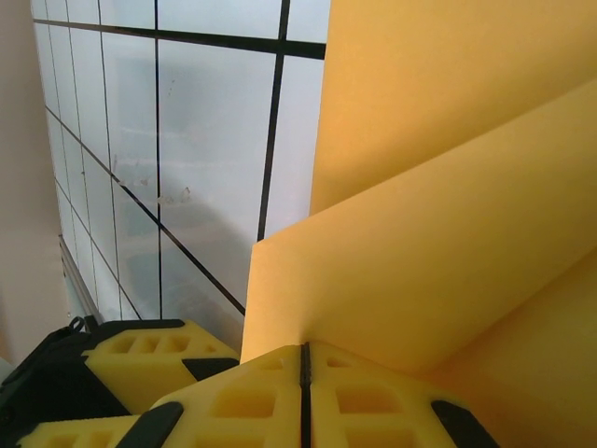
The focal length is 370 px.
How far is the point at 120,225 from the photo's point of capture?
0.286 metres

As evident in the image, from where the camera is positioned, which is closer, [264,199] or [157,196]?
[264,199]

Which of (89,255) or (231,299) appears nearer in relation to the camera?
(231,299)

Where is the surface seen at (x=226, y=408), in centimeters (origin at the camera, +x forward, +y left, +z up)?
(7.2, 1.4, -3.5)

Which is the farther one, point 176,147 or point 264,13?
point 176,147

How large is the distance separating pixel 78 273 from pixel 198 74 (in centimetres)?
46.2

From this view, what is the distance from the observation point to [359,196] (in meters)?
0.075

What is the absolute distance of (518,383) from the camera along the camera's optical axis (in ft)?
0.232

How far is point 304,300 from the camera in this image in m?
0.089

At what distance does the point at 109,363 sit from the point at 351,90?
133 mm

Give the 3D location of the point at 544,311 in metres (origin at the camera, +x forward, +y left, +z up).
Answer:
(0.065, -0.044, -0.015)

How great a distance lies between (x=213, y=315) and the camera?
179mm

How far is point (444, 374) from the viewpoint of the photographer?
3.22 inches

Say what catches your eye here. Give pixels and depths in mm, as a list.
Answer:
- sheet [438, 243]: 69 mm

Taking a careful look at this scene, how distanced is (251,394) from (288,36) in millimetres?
94

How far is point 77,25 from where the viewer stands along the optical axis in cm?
28.8

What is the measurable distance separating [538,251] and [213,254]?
0.432 feet

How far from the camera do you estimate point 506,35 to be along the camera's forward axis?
6.1 centimetres
